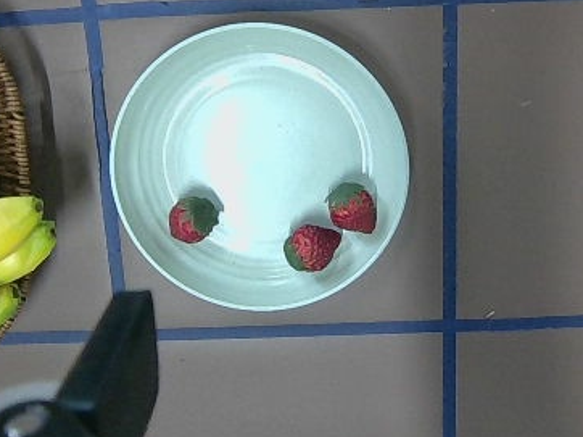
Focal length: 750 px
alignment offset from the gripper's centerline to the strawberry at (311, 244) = 2.9 cm to the left, then 11.3 cm down.
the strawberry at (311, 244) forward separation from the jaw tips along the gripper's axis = 32.7 cm.
